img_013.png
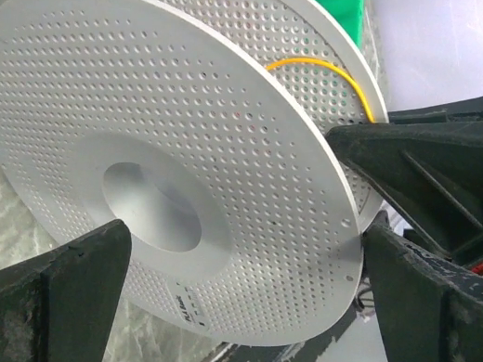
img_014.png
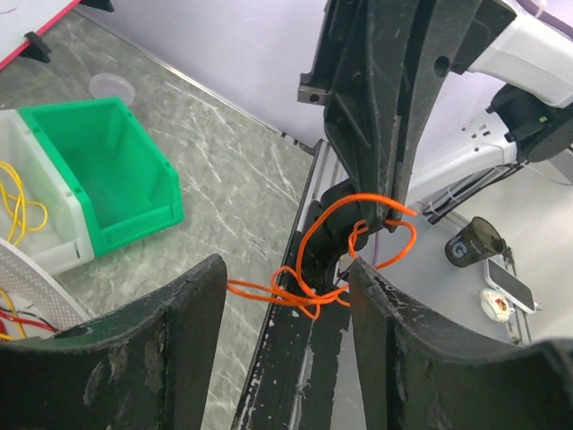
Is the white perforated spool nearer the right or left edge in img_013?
Left.

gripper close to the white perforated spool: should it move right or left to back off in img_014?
Right.

